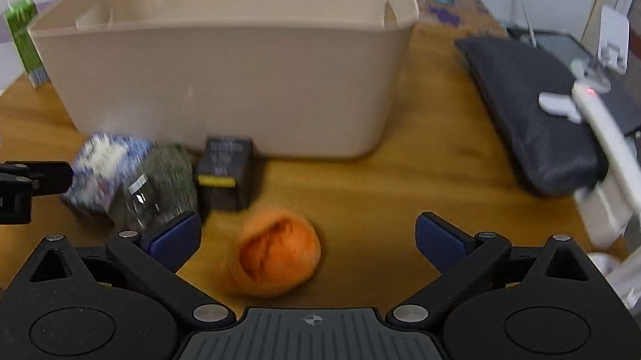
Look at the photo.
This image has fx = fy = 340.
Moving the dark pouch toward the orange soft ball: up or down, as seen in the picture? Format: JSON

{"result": "down"}

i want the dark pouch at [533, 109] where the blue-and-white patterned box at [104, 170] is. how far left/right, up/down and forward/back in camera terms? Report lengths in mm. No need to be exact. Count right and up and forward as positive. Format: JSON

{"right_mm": -347, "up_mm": -49, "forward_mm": -40}

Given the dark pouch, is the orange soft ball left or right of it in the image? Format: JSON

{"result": "left"}

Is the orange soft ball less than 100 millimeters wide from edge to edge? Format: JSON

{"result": true}

